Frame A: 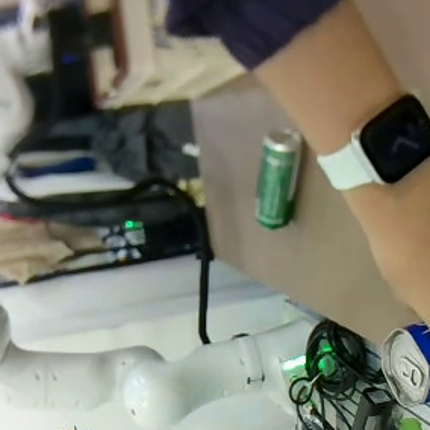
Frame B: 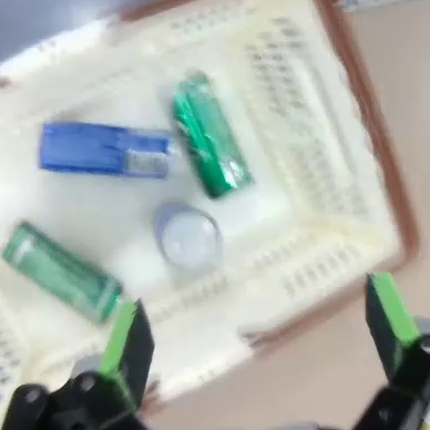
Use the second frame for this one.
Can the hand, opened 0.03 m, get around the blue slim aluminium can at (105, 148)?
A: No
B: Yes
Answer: A
